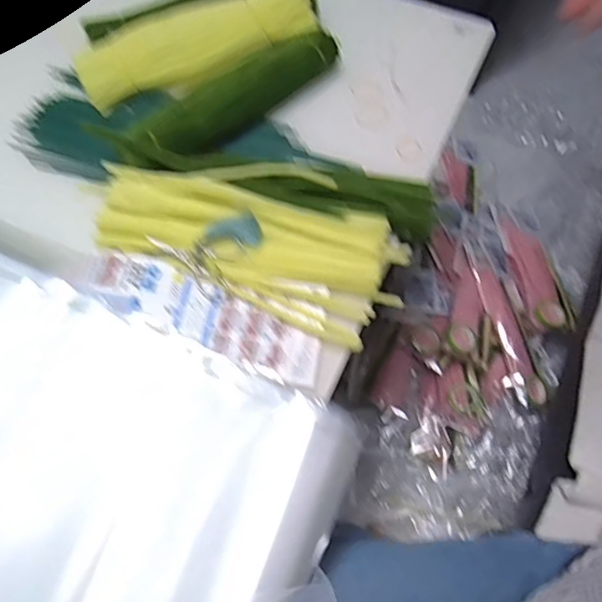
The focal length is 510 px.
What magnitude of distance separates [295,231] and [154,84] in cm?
29.8

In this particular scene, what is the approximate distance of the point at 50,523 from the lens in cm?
42.2

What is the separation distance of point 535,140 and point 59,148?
3.961 feet

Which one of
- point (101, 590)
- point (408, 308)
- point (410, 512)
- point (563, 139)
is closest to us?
point (101, 590)

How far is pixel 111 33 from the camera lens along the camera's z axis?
0.658 metres

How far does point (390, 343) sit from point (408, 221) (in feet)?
1.707

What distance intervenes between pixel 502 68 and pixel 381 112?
0.910 m

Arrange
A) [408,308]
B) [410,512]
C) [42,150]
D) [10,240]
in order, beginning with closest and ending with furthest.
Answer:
[10,240], [42,150], [410,512], [408,308]

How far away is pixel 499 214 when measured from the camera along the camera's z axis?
1271 millimetres

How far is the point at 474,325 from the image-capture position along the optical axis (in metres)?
1.075

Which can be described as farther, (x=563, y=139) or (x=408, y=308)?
(x=563, y=139)

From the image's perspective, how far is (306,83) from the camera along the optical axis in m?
0.666

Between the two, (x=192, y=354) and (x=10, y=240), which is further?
(x=10, y=240)

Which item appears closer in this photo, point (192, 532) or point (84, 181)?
point (192, 532)

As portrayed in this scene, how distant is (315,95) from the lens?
0.667m

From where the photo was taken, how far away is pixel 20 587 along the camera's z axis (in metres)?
0.394

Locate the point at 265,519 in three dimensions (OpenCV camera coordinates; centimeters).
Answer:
(-3.0, 18.7, 42.8)

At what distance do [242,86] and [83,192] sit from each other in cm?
22.8

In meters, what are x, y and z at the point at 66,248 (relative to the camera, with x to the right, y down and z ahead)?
(-0.256, -0.057, 0.554)

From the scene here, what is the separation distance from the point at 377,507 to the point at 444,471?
14.6cm

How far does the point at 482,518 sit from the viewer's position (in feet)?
3.132

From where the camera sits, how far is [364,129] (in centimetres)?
66.2

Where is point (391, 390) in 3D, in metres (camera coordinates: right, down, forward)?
(0.181, 0.182, 1.035)
